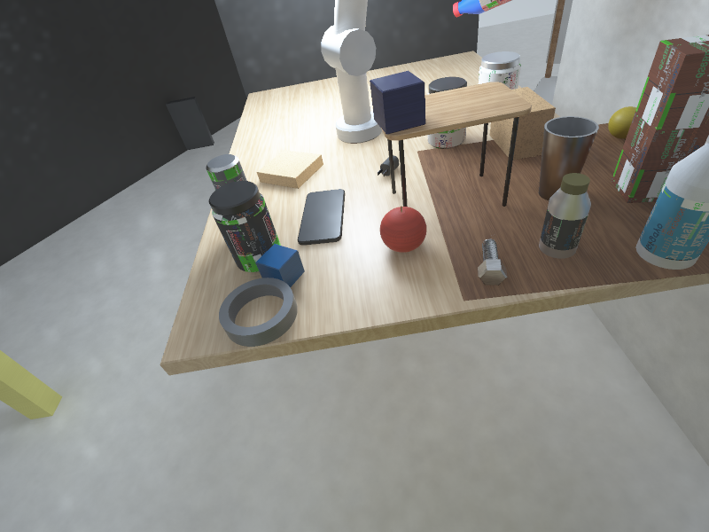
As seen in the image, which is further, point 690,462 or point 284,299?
point 690,462

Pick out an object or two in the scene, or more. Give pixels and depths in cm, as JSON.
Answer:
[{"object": "block", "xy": [398, 101], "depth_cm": 49.7}, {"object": "cup", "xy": [564, 150], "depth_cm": 55.3}, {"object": "bottle", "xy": [565, 217], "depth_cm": 48.3}, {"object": "phone", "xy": [322, 217], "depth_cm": 67.0}]

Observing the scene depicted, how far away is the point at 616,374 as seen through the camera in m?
1.214

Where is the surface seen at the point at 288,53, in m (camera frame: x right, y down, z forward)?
(-0.210, -0.676, 1.215)

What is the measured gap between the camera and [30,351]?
1673 millimetres

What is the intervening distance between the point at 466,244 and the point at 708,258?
11.76 inches

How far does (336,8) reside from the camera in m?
0.744

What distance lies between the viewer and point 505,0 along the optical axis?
0.854 m

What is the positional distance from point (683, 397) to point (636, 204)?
0.795 m

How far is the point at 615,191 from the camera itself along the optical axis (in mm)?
617

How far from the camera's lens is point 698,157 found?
415 millimetres

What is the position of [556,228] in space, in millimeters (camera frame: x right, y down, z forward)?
(265, -49, 501)

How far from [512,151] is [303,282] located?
0.366 meters

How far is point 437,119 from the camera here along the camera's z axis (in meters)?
0.535

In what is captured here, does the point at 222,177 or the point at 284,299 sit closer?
the point at 284,299

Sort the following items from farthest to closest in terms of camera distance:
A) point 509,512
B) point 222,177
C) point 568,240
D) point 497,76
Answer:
point 509,512, point 497,76, point 222,177, point 568,240

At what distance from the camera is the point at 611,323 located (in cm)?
130.5

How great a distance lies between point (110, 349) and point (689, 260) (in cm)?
187.6
